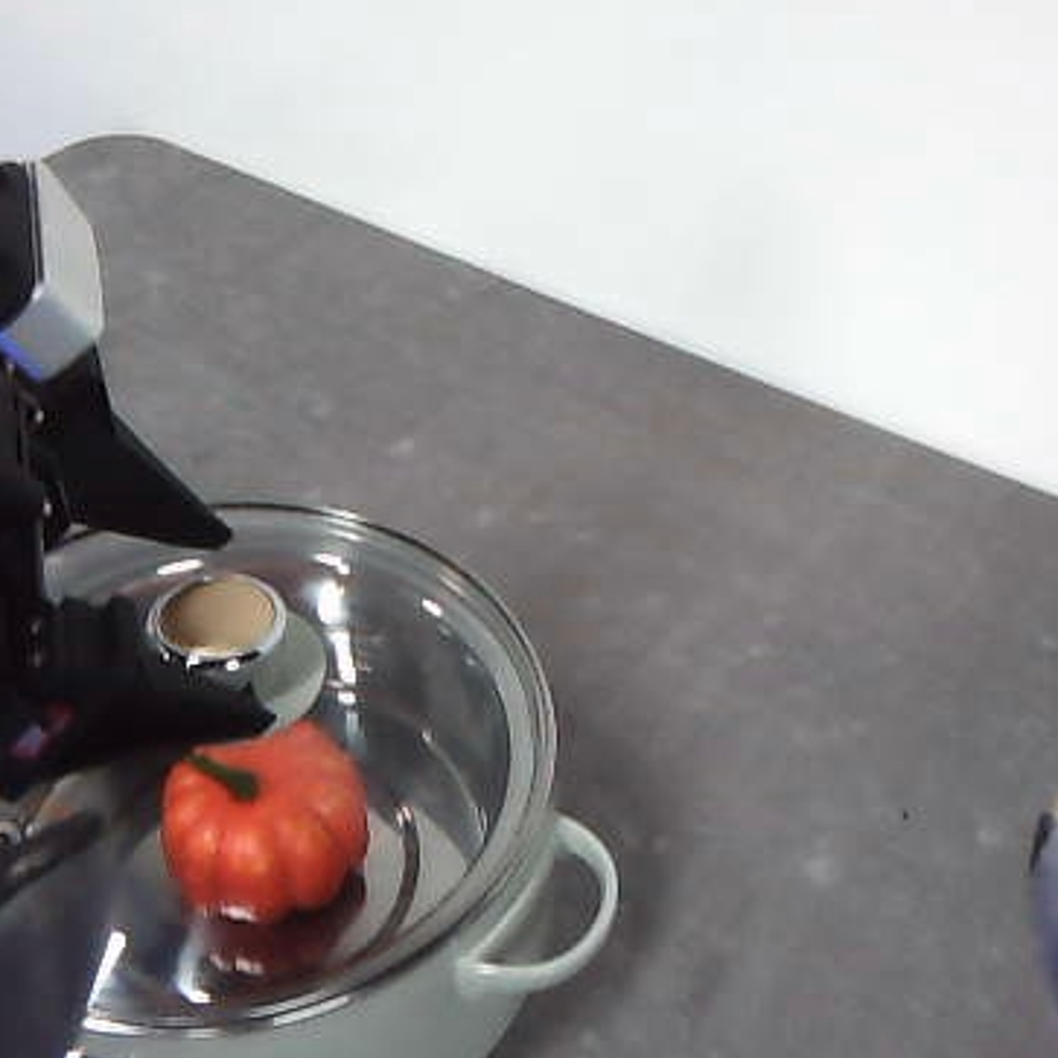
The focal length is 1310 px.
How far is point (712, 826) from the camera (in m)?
0.64
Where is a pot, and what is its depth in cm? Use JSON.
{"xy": [246, 1050], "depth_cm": 41.2}
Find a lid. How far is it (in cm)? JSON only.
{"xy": [432, 686], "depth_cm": 56.2}
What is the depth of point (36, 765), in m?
0.43
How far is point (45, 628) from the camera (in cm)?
40.1
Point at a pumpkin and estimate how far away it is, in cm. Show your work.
Pixel: (266, 814)
Opposite edges: (164, 853), (364, 802)
Apparent span = sqrt((364 - 164)**2 + (853 - 802)**2) = 206 px
True span ~ 7.7 cm
Distance = focal length * true span / apparent span = 1310 * 7.7 / 206 = 49.0 cm
